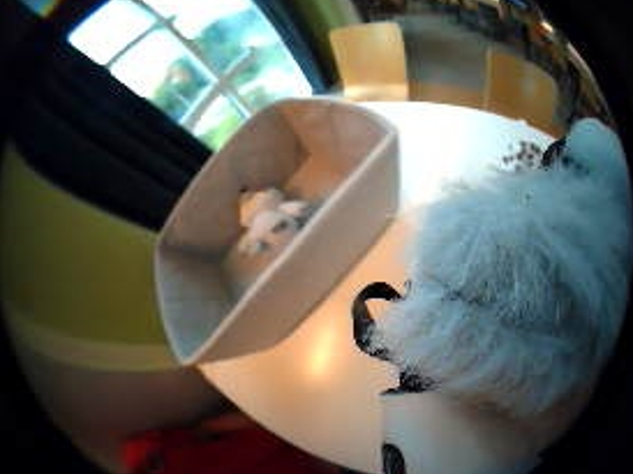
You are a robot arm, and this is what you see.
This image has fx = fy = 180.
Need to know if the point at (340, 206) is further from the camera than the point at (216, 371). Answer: No.
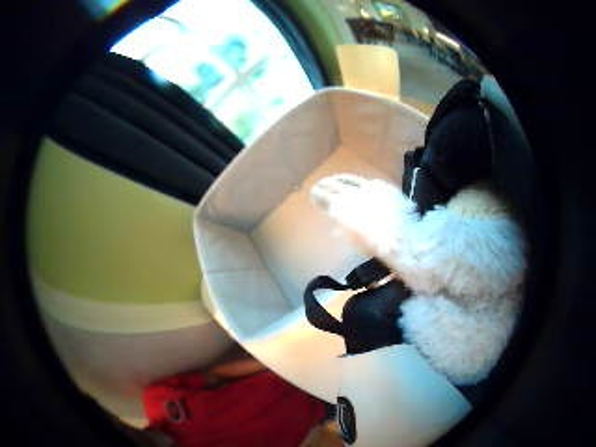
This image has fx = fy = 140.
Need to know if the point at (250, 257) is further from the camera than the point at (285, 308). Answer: Yes.
